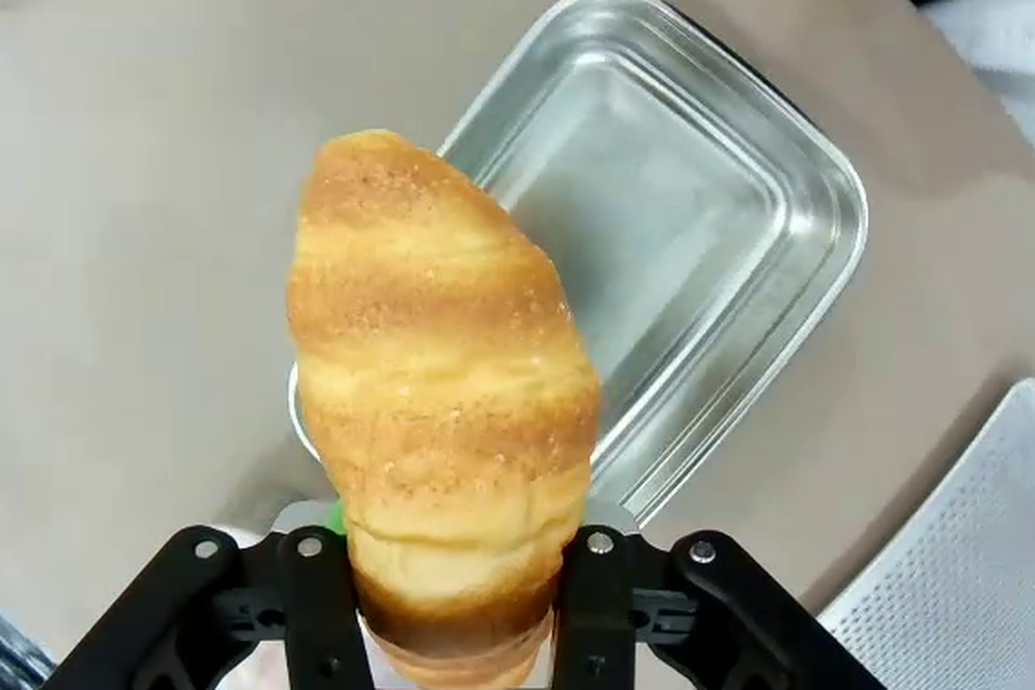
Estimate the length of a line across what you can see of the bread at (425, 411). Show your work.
Physical span ≈ 4.6 cm
Edge pixels: (314, 445), (589, 363)
Apparent span = √((589 - 314)² + (445 - 363)²) = 287 px
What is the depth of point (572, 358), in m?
0.104
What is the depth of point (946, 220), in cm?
22.5
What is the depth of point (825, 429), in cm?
24.7
